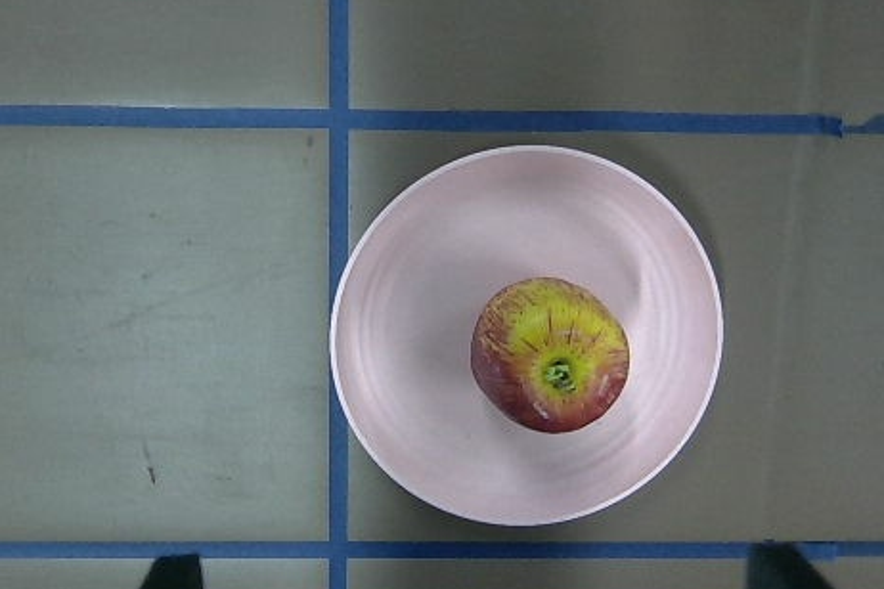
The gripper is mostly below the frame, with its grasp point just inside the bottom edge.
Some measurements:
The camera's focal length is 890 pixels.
> fingertips—the apple distance?
Options: 24.3 cm | 2.7 cm | 11.7 cm | 5.6 cm
24.3 cm
